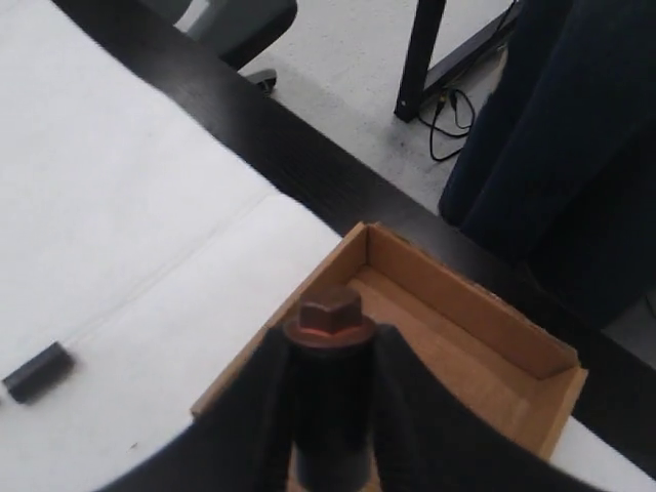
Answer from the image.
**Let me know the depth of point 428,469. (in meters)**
0.064m

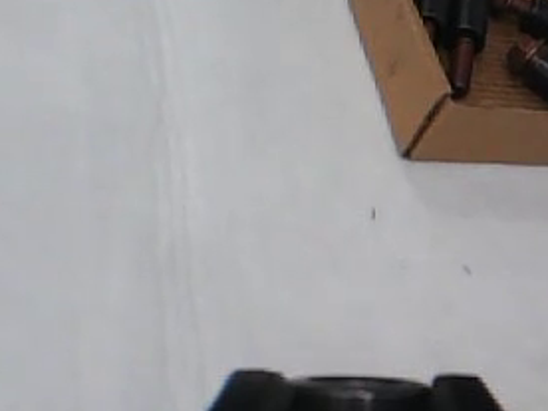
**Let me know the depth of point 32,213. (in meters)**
0.325m

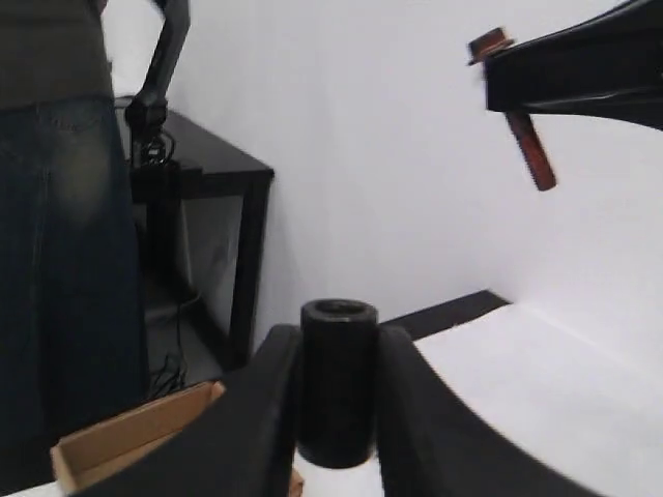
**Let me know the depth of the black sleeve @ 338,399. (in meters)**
0.108m

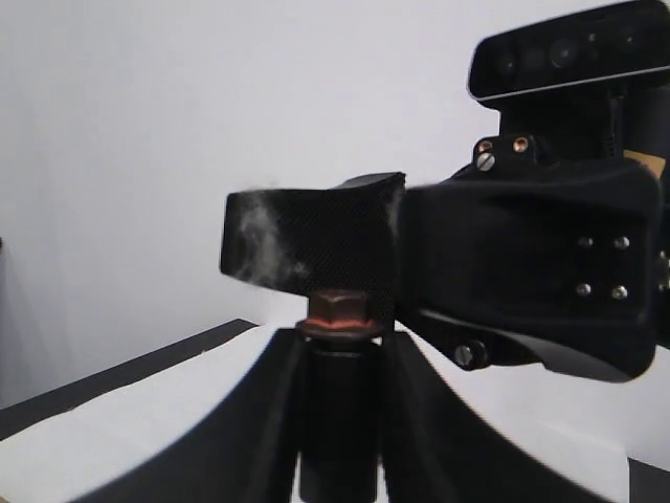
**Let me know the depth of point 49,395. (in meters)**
0.637m

